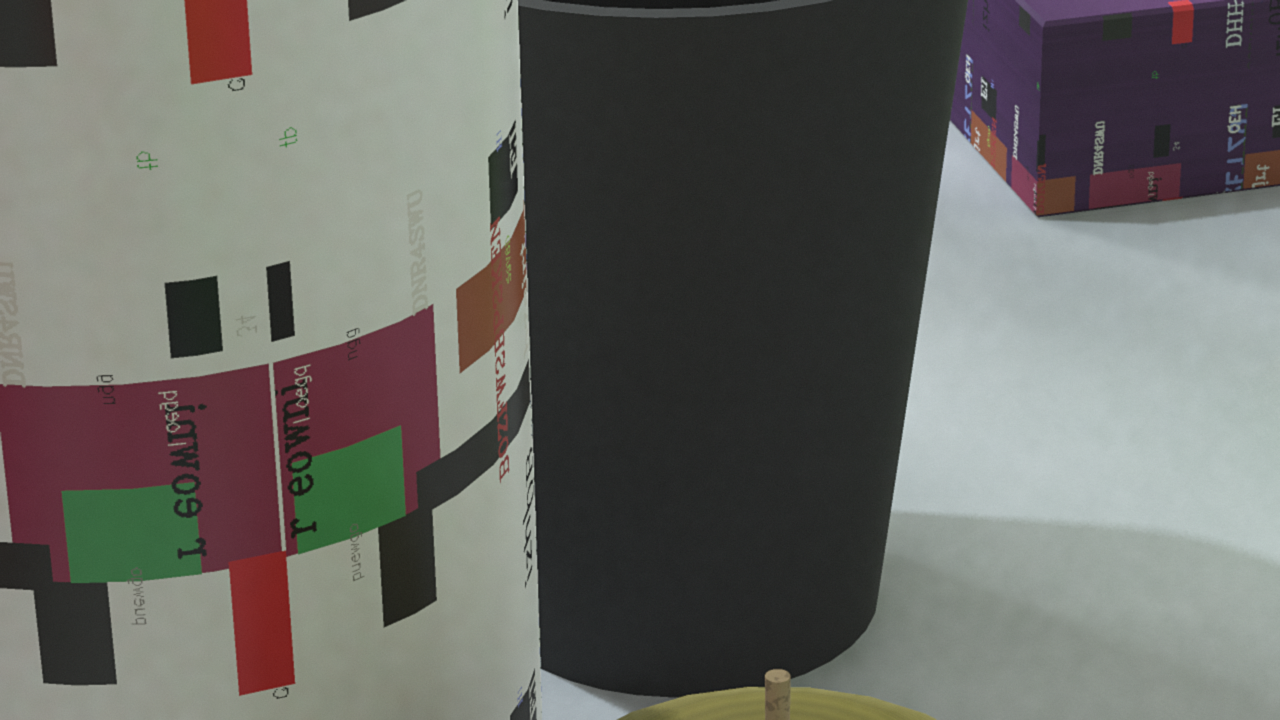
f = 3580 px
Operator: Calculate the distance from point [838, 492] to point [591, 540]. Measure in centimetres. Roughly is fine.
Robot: 4 centimetres
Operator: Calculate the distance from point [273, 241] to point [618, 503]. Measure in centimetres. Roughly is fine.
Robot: 14 centimetres
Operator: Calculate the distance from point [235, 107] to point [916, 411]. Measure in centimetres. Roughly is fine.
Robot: 25 centimetres
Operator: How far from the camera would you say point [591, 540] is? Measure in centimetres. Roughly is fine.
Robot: 50 centimetres
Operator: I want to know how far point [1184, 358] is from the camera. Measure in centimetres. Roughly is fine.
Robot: 60 centimetres
